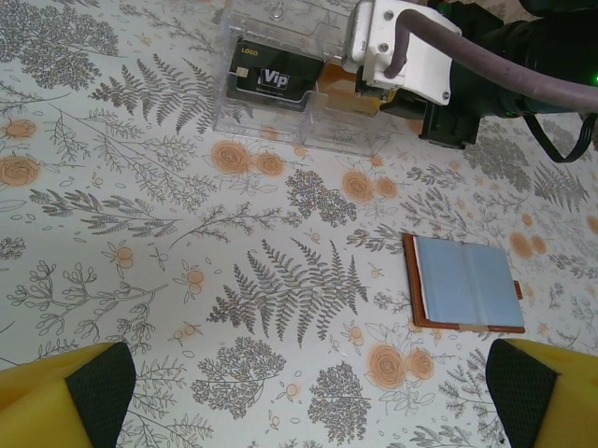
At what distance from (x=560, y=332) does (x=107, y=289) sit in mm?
516

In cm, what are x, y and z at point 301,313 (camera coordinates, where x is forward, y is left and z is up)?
(32.7, 0.1, -7.9)

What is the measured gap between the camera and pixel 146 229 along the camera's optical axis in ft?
0.990

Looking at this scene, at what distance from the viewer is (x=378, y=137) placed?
0.468 metres

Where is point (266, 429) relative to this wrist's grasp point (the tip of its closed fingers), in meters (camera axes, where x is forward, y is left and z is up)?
(0.182, 0.029, -0.122)

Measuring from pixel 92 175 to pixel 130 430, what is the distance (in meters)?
0.199

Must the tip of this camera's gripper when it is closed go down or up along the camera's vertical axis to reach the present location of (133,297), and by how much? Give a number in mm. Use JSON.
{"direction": "down", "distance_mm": 21}

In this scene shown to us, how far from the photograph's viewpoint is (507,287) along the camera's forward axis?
42.6 cm

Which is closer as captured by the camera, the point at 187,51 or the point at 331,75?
the point at 331,75

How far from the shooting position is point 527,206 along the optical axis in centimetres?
54.5

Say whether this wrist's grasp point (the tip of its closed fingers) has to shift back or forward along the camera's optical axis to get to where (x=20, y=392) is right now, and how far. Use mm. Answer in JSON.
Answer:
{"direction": "back", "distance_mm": 23}

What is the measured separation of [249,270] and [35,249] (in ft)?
0.530

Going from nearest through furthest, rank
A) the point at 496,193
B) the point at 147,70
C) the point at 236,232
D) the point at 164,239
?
1. the point at 164,239
2. the point at 236,232
3. the point at 147,70
4. the point at 496,193

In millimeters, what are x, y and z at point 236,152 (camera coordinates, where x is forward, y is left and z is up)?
(371, 67, 74)

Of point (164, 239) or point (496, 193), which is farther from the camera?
point (496, 193)

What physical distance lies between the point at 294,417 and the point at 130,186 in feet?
0.773

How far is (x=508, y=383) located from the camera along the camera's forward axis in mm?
85

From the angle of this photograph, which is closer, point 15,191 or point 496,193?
point 15,191

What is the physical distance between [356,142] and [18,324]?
0.369 meters

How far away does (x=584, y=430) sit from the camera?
6.3 cm

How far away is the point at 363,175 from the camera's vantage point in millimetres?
431

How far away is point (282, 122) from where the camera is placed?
0.405m

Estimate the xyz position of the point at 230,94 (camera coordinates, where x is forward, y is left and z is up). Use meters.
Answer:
(0.358, 0.071, 0.128)

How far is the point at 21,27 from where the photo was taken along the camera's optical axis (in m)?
0.331

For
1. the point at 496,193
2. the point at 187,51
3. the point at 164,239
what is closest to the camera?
the point at 164,239

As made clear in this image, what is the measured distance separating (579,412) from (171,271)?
0.918ft

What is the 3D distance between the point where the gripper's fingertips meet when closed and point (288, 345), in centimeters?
22.7
